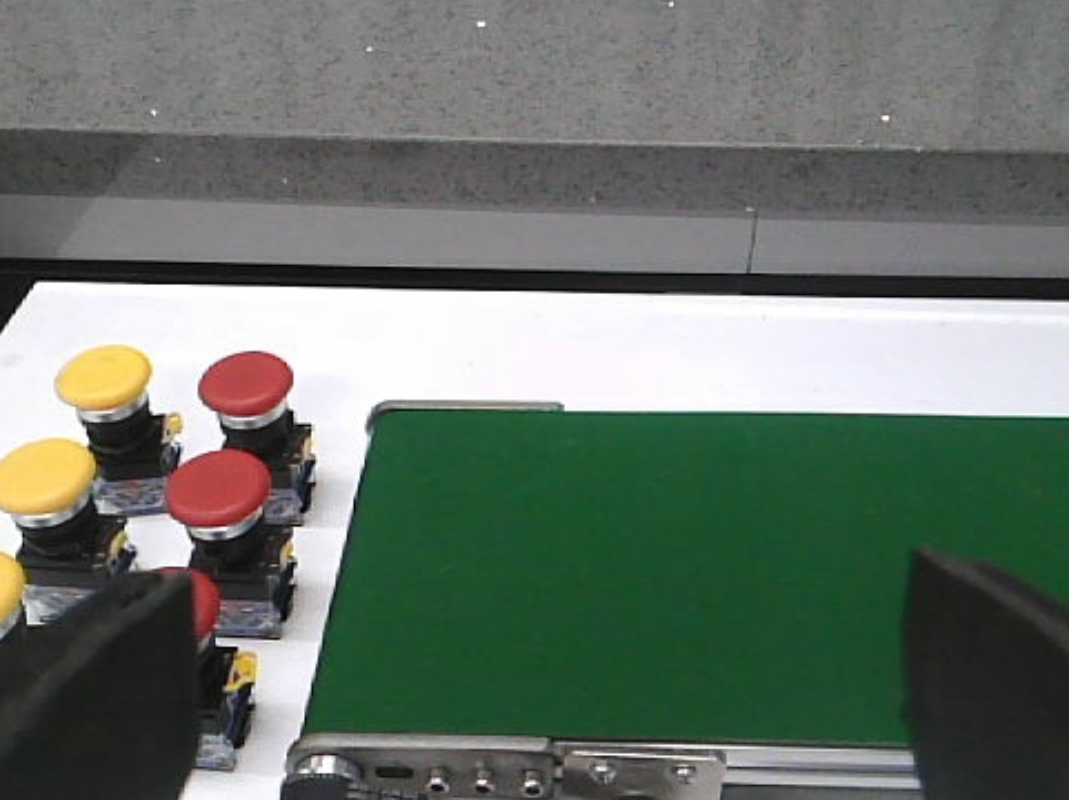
Of the green conveyor belt at x=558, y=572 and the red button at x=247, y=383, the shallower in depth is the green conveyor belt.
To grasp the red button at x=247, y=383, the gripper must open about 38 millimeters.
The distance of the green conveyor belt at x=558, y=572 from the red button at x=247, y=383 is about 160 millimeters.
